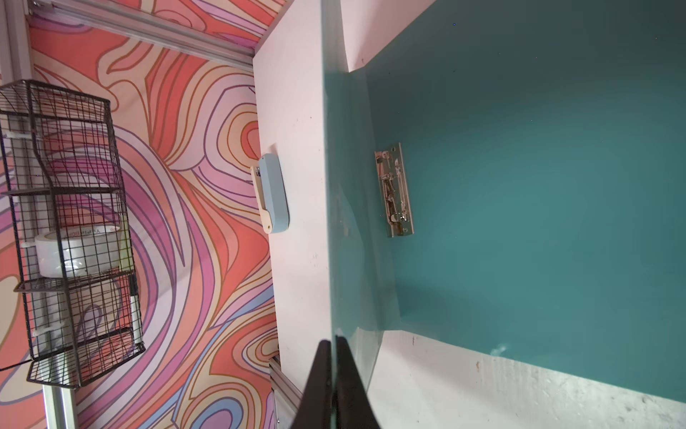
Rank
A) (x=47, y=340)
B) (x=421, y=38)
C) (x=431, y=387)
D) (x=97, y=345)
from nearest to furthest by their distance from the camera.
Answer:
(x=421, y=38) < (x=431, y=387) < (x=47, y=340) < (x=97, y=345)

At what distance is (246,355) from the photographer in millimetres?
602

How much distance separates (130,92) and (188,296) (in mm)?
405

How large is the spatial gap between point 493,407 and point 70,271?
0.49 metres

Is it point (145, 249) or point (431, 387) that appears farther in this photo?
point (145, 249)

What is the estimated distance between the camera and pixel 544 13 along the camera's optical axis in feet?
0.56

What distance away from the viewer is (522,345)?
0.650ft

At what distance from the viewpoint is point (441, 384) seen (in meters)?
0.26

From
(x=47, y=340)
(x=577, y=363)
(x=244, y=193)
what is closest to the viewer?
(x=577, y=363)

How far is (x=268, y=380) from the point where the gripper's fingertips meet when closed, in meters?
0.67

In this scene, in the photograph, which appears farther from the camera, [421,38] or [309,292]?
[309,292]

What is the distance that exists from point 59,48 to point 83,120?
5.12 inches

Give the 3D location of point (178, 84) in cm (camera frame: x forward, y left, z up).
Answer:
(52.1, 32.8, 26.5)

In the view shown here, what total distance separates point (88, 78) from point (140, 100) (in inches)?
3.01

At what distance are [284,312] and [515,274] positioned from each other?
17.95 inches

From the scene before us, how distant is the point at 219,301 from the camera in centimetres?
56.7

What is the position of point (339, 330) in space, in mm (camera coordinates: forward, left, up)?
(101, -4, -46)

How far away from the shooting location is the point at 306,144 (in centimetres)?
41.8

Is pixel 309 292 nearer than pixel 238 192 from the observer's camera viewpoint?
Yes

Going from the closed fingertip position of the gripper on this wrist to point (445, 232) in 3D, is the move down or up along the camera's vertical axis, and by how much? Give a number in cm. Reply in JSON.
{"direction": "up", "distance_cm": 3.4}

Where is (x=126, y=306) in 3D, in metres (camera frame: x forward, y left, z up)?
(0.448, 0.379, -0.161)

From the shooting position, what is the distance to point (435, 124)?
24.0 cm

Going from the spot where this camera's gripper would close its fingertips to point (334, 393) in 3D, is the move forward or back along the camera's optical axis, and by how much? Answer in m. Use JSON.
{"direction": "back", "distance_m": 0.024}

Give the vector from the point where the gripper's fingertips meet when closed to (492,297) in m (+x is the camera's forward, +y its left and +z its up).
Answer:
(0.119, -0.145, -0.019)

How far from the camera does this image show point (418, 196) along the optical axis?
0.26 m

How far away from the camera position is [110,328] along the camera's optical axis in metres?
0.43

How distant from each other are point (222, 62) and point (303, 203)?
0.41 meters
